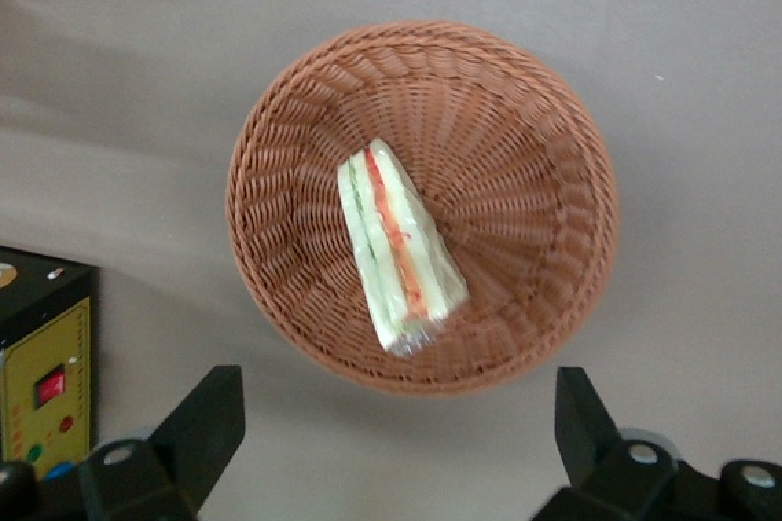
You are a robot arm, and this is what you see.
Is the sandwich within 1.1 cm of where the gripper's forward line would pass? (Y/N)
N.

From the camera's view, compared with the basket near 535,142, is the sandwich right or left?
Left.

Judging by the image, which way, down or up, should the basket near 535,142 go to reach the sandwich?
Down.

